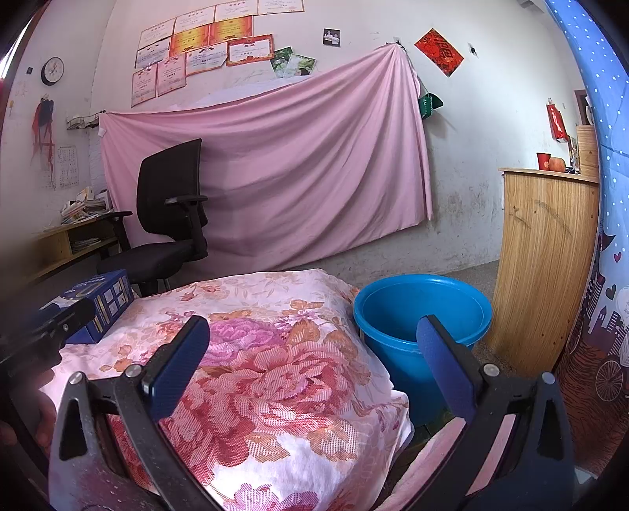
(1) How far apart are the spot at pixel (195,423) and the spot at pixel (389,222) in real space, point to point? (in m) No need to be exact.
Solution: roughly 1.30 m
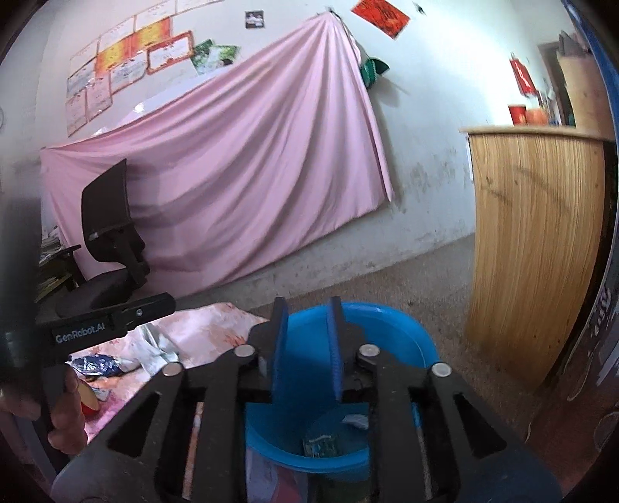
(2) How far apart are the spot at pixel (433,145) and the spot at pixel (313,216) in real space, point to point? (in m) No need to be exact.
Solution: roughly 0.86 m
